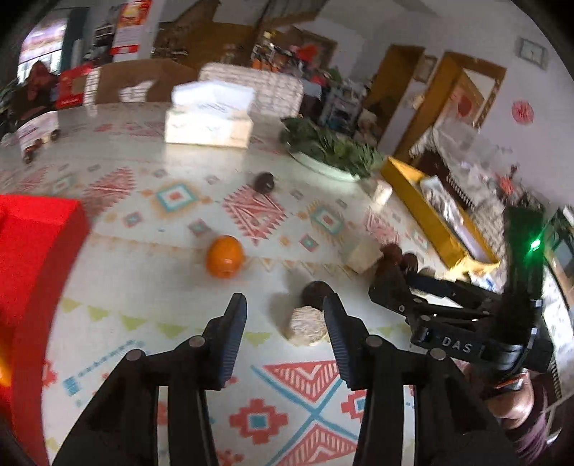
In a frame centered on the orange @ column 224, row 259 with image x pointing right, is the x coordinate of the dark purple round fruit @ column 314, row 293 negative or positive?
positive
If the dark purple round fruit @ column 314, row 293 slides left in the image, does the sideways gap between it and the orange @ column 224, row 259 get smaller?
yes
